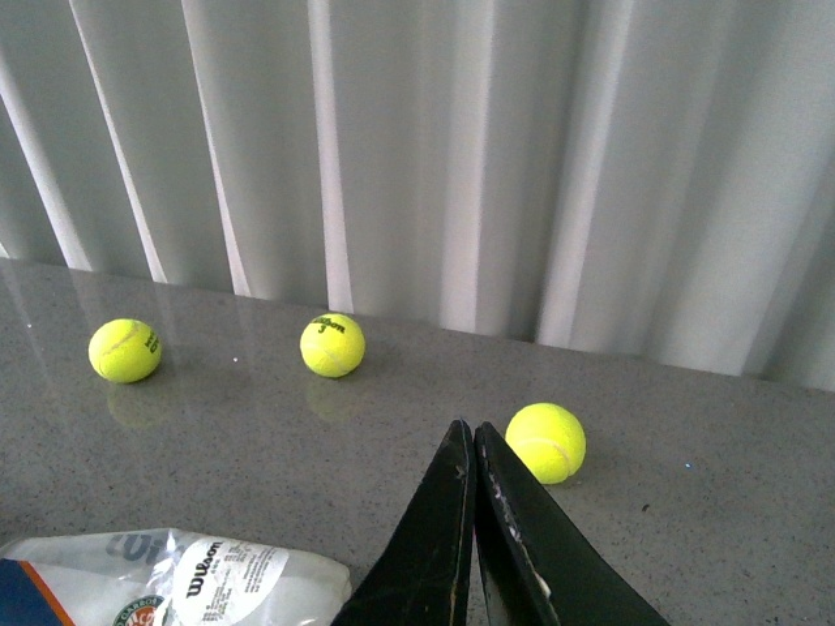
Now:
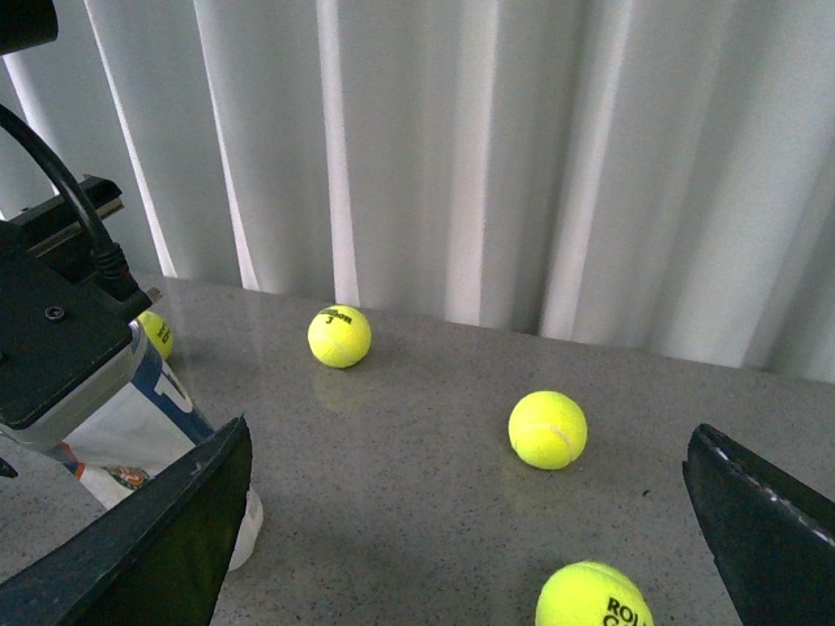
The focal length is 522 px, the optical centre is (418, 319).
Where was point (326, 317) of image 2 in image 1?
[319, 326]
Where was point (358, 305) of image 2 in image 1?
[351, 312]
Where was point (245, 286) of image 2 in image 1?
[237, 291]
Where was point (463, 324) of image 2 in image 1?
[459, 331]
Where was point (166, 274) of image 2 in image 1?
[156, 280]
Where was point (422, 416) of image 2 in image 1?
[416, 428]
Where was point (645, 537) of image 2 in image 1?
[645, 555]
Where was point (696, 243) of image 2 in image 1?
[695, 249]
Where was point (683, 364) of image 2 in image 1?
[682, 372]
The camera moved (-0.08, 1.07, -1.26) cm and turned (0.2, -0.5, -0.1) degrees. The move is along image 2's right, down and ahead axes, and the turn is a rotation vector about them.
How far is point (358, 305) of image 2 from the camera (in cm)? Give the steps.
Match in image 1: (351, 312)
Lens distortion: small
Without the rotation = (351, 312) rotated by (-0.2, 0.5, 0.1) degrees = (356, 314)
Disparity in y = 314 - 305 = 9 px, too small to triangulate
Depth ≈ 70.5 cm
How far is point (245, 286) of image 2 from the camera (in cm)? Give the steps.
Match in image 1: (237, 291)
Lens distortion: small
Without the rotation = (237, 291) rotated by (-0.2, 0.5, 0.1) degrees = (242, 293)
Disparity in y = 293 - 286 = 7 px, too small to triangulate
Depth ≈ 74.5 cm
